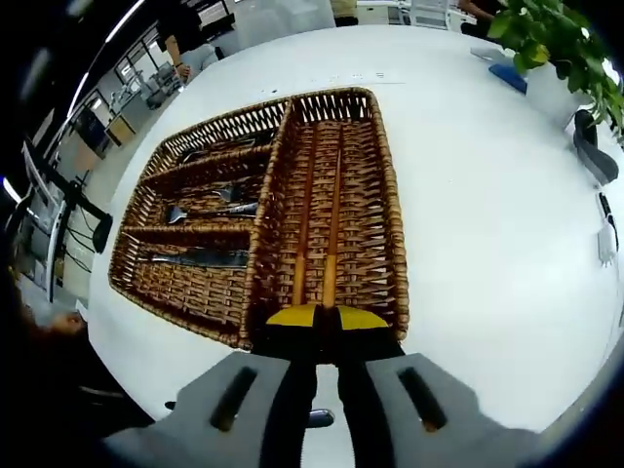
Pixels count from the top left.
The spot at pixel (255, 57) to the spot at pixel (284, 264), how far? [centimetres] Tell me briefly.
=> The distance is about 72.5cm.
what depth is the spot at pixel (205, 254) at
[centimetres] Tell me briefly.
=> 18.8cm.
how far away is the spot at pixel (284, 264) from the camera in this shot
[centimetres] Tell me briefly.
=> 16.9cm, roughly.
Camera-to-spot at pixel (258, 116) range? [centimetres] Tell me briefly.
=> It's about 23.7cm away.
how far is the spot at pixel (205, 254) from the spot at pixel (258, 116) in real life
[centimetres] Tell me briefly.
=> ~18.2cm
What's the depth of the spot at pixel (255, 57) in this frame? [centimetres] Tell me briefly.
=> Close to 52.7cm.
